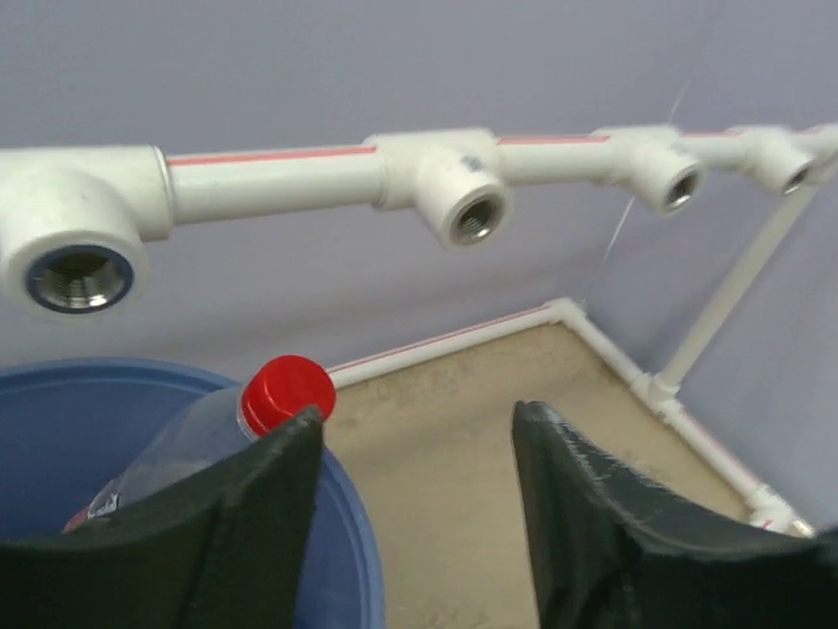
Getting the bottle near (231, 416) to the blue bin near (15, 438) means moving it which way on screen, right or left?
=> left
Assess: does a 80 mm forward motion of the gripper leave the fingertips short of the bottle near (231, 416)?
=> No.
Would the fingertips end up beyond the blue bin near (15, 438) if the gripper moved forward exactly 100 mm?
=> Yes.
